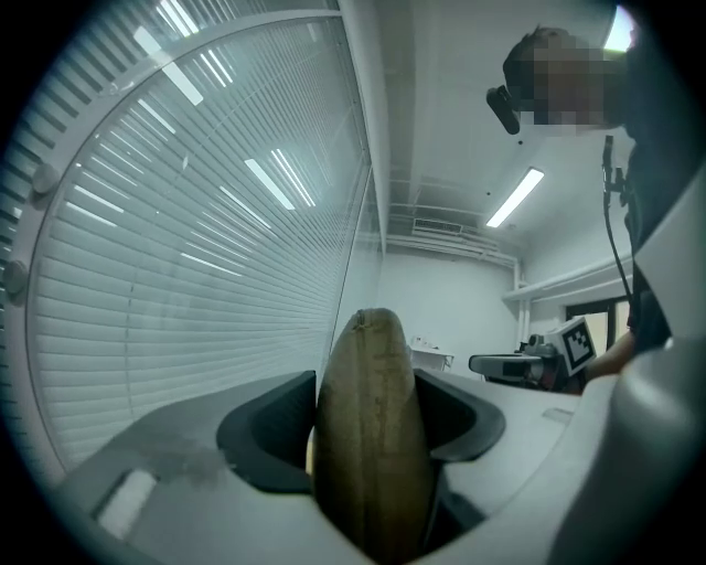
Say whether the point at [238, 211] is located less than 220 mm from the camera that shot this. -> No.
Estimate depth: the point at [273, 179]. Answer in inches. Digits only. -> 14.8
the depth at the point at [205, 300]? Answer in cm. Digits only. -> 26.0
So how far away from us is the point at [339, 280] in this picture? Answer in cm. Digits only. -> 98.7
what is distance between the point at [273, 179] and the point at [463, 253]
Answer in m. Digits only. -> 3.296
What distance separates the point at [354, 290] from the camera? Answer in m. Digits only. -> 1.361
